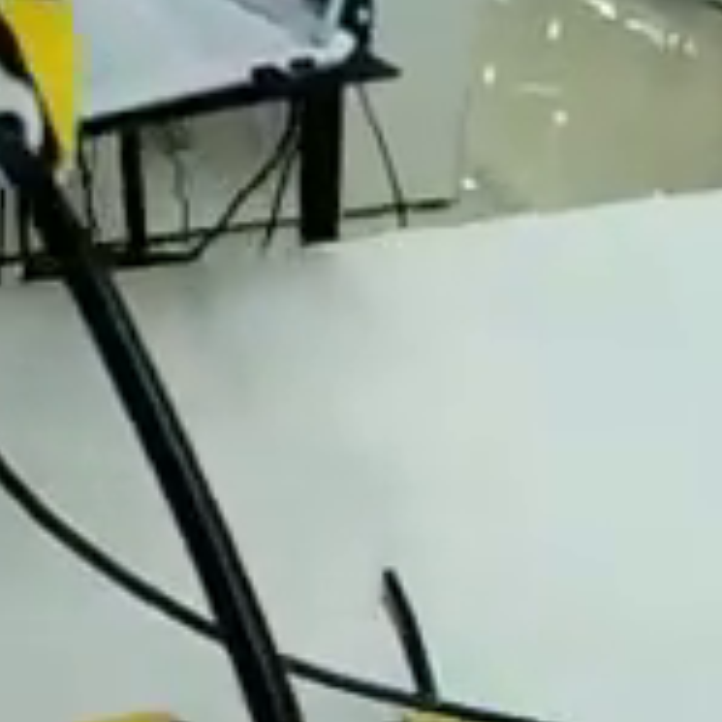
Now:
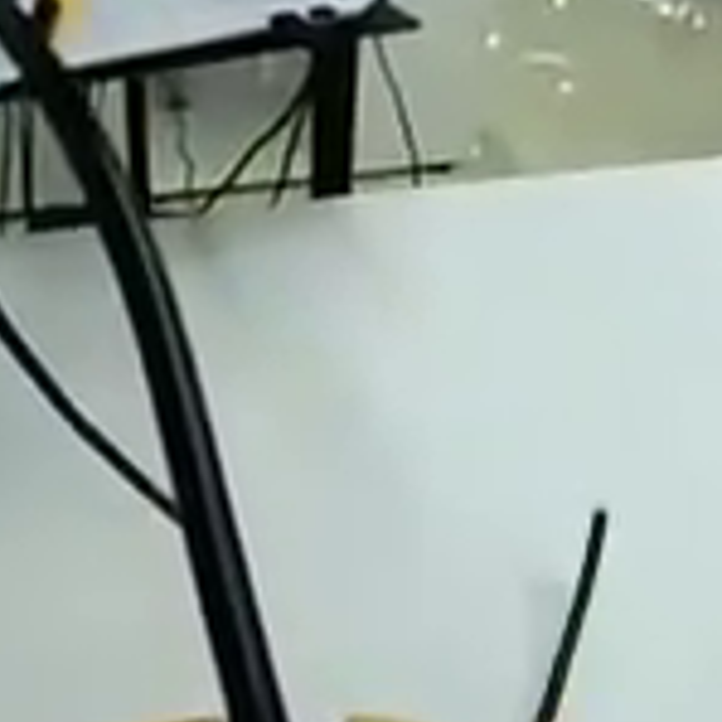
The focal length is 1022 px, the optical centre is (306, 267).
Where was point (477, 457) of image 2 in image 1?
[460, 494]
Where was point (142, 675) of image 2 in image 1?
[137, 710]
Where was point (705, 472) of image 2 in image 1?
[684, 503]
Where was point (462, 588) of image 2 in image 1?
[445, 622]
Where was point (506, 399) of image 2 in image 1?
[489, 437]
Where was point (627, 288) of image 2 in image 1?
[609, 324]
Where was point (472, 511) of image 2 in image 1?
[455, 546]
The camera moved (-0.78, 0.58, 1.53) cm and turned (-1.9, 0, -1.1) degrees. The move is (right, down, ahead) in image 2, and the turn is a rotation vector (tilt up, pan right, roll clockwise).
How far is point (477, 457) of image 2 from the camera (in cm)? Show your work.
Same point in image 1: (460, 494)
Lens distortion: small
Without the rotation = (460, 494) rotated by (1.9, 0, 1.1) degrees = (455, 462)
Disparity in x = 455 - 477 = -22 px
Pixels from centre = 455 - 306 = 149 px
Depth = (focal length * move right - pixels from centre * move ahead) / disparity = (1022 * (-0.78) - 149 * 1.53) / (-22) = (-797.16 - 227.97) / (-22) = -1025.13 / (-22) = 46.6 cm
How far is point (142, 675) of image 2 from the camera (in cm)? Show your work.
Same point in image 1: (137, 710)
Lens distortion: too large to triangulate
Depth by eye ~ 35.8 cm
